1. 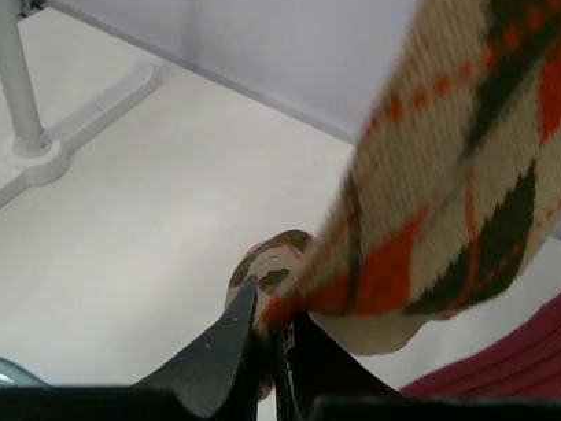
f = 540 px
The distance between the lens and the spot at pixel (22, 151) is 513mm.
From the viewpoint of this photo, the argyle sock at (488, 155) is 120mm away.
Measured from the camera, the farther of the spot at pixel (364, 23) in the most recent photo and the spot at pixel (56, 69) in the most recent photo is the spot at pixel (56, 69) in the most recent photo.
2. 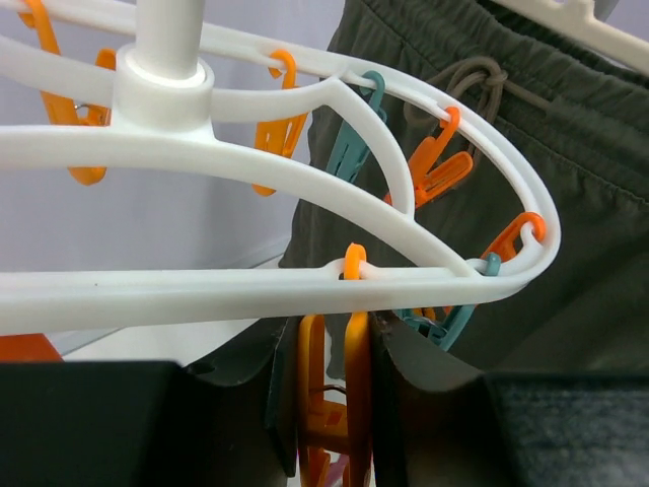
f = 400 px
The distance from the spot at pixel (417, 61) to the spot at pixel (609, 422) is 277mm.
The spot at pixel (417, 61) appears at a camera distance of 268mm.
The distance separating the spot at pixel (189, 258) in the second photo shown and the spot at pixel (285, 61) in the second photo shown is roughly 473mm.
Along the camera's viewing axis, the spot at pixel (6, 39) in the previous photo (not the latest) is 427mm out.
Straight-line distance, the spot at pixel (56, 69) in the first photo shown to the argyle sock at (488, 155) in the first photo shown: 643mm.
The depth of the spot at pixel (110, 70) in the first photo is 666mm.
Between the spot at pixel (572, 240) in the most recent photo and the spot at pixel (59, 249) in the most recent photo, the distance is 507mm.
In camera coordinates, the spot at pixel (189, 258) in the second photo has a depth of 601mm.
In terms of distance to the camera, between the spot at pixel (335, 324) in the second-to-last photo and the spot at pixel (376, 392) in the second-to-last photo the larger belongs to the spot at pixel (335, 324) in the second-to-last photo.
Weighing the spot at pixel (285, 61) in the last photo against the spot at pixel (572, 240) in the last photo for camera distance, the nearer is the spot at pixel (285, 61) in the last photo.
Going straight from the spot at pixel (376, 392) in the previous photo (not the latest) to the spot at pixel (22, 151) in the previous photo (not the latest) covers 514mm.
